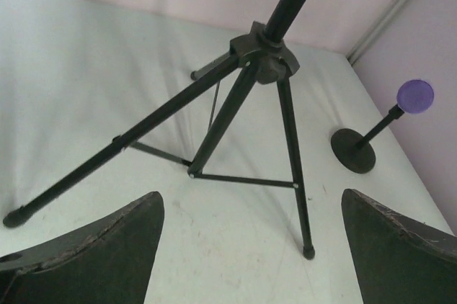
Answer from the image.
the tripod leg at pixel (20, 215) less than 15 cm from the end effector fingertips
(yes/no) No.
